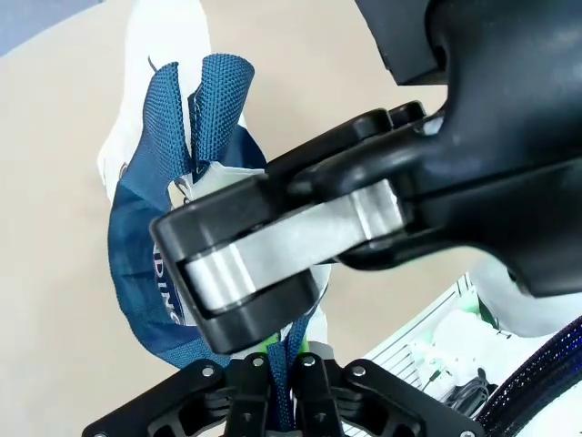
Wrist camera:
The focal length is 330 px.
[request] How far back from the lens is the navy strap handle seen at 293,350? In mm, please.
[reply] Approximately 110 millimeters
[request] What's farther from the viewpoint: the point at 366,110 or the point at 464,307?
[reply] The point at 464,307
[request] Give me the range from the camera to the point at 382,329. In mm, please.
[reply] Approximately 501 millimeters
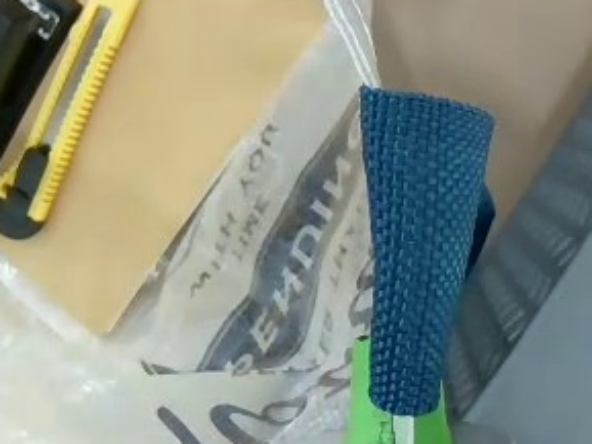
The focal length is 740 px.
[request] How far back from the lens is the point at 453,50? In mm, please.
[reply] Approximately 365 millimeters
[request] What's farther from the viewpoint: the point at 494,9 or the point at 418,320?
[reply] The point at 494,9
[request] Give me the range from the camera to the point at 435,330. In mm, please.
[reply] Approximately 113 millimeters
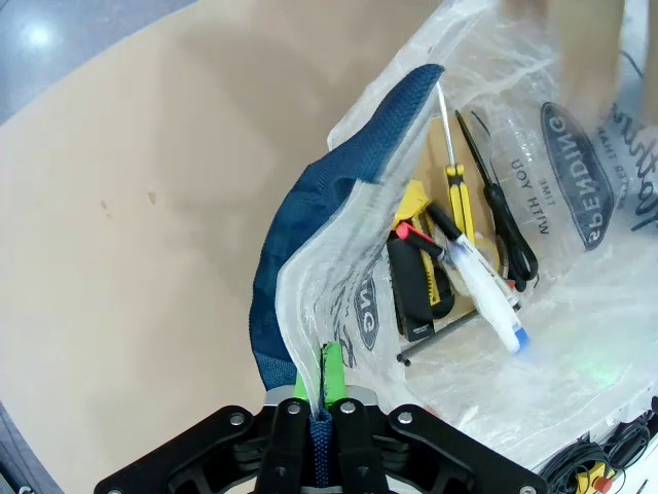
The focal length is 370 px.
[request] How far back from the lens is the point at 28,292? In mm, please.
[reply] Approximately 329 millimeters
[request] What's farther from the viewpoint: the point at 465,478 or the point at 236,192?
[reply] The point at 236,192
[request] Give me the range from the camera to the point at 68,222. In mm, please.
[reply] Approximately 332 millimeters
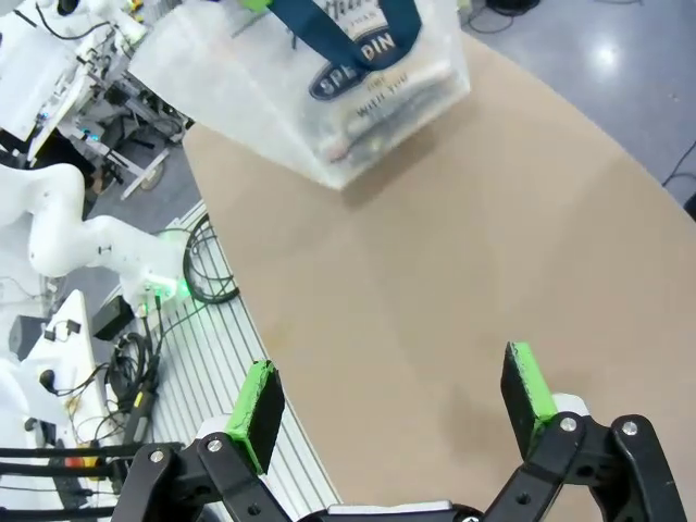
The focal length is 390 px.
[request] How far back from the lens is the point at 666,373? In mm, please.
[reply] Approximately 362 millimeters
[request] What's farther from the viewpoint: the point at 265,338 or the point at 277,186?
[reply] The point at 277,186
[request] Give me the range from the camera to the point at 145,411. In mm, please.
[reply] Approximately 606 millimeters
